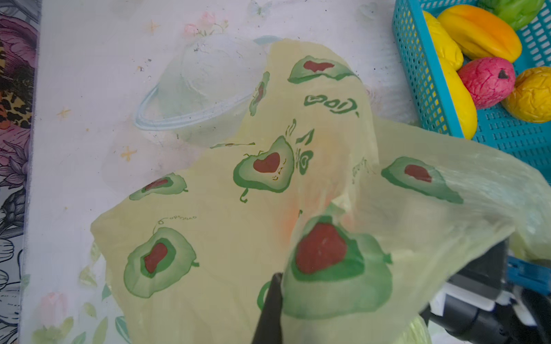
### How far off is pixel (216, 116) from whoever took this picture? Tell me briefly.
I'd say 37.3 centimeters.

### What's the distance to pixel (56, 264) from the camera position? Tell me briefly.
I'd say 35.4 centimeters.

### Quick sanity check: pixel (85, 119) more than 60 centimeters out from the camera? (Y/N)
N

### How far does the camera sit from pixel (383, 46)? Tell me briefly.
I'd say 37.4 centimeters.

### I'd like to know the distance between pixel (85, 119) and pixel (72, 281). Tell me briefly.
approx 22.8 centimeters

